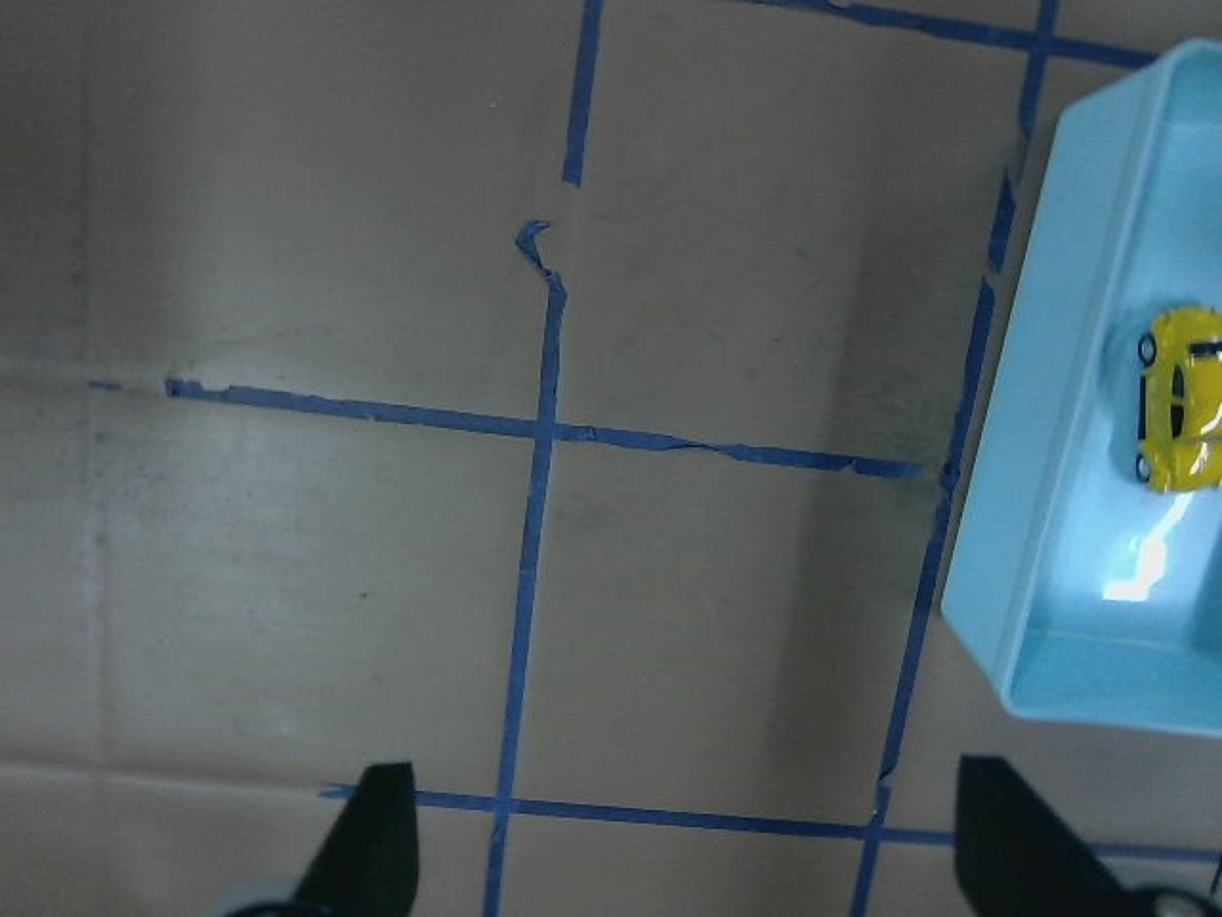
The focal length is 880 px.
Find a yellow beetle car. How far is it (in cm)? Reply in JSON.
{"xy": [1180, 344], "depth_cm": 47.1}
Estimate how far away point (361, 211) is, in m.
0.460
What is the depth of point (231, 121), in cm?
44.7
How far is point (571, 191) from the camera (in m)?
0.464
